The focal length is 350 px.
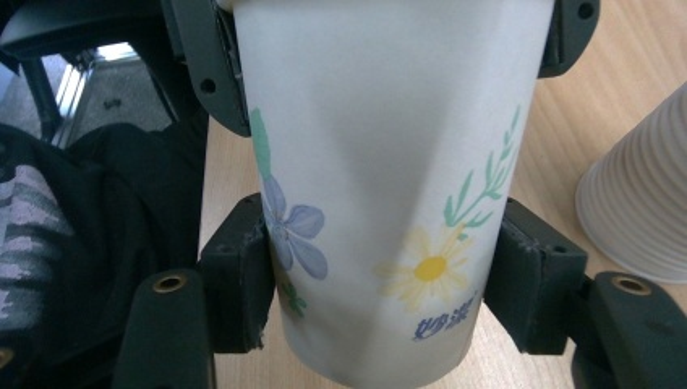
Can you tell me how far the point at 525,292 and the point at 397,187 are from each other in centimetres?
3.9

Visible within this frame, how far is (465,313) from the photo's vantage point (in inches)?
3.04

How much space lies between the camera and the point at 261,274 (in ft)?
0.248

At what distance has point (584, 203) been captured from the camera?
18.6cm

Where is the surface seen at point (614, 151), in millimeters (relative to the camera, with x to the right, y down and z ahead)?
(133, -21, 170)

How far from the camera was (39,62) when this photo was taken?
1.047 metres

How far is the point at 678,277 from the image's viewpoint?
16.7 cm

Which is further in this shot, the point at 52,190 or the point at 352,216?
the point at 52,190

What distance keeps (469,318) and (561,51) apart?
6.1cm

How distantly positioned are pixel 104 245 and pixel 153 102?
1042 mm

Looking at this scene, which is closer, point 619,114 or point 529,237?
point 529,237

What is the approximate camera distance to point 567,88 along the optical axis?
0.768 ft

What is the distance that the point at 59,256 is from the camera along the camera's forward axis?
206mm

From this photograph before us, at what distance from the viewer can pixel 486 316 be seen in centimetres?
17.1

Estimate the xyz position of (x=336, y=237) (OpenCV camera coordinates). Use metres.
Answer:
(-0.001, 0.008, 0.062)

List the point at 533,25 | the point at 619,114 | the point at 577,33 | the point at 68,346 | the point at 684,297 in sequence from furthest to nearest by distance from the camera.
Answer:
the point at 619,114
the point at 68,346
the point at 684,297
the point at 577,33
the point at 533,25

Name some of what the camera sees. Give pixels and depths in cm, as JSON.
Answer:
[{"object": "yellow daisy", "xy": [430, 268], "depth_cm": 6.5}, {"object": "blue flower", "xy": [290, 232], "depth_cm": 6.7}]

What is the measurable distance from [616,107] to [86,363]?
350 millimetres
